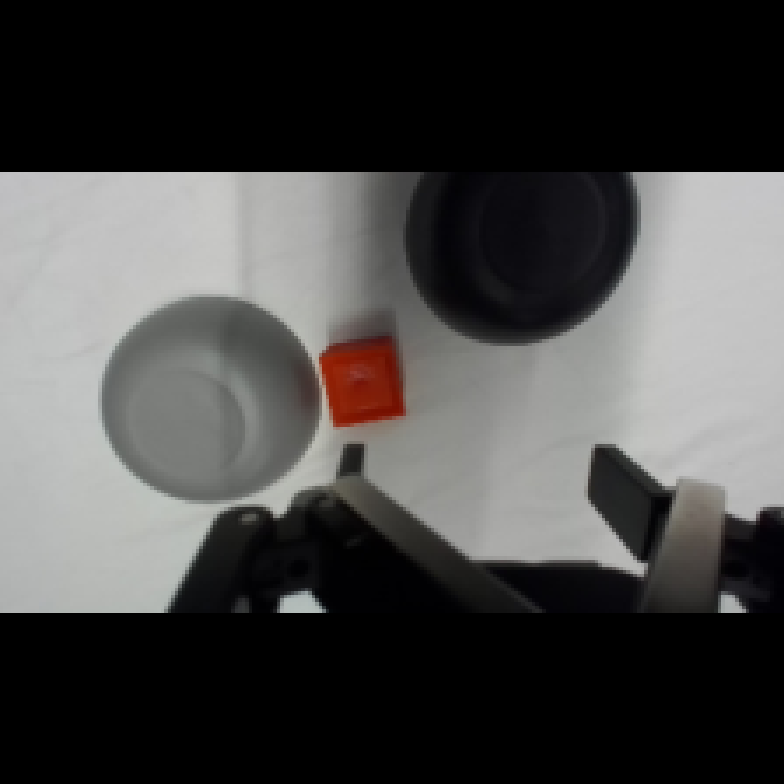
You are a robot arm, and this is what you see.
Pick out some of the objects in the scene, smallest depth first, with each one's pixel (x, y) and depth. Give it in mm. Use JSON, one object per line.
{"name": "black bowl", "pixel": [502, 257], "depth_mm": 278}
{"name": "gray bowl", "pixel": [215, 400], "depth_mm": 295}
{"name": "red cube", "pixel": [362, 379], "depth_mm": 308}

